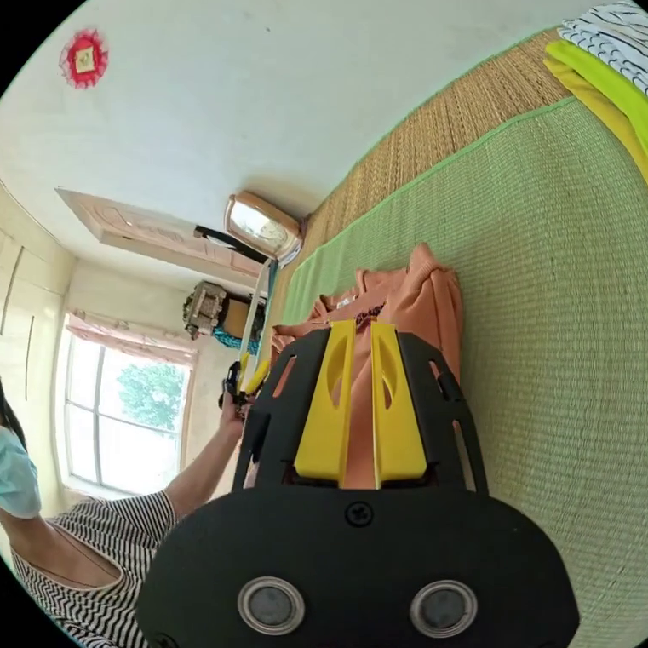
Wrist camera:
Determine the distance from the spot at x=541, y=300 to the spot at x=174, y=240. [millimeters]
approx. 2197 mm
Less than 350 mm from the camera: is that where the spot at x=534, y=226 is?
yes
Which one is closer to the lens, the spot at x=329, y=307 or the spot at x=503, y=397, in this image?
the spot at x=503, y=397
In this image, is the spot at x=541, y=300 over 90 mm away from the camera?
yes
how far apart the spot at x=312, y=169 and the spot at x=534, y=226
[millimeters]
approx. 759 mm
Need depth of the spot at x=312, y=169 from the camera. [millimeters]
approx. 734 mm
What's the z-distance of the spot at x=495, y=410 from the camera (millimeters)?
approx. 173 mm
Give me the depth of the spot at x=174, y=240. [millimeters]
approx. 1697 mm
